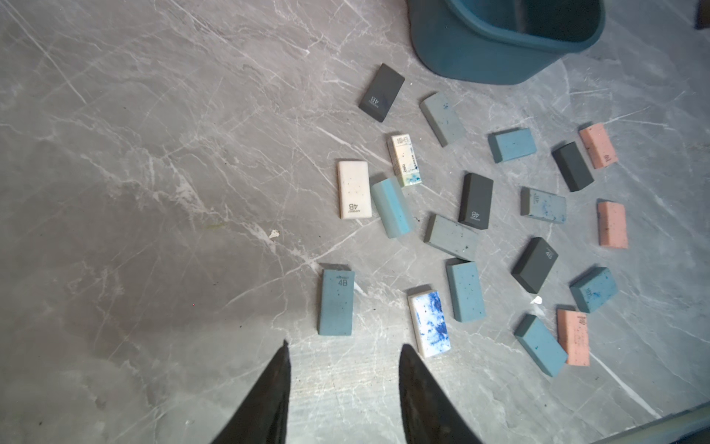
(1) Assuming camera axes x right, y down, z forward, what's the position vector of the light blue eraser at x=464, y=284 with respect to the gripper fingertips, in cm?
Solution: [9.9, 0.2, 11.5]
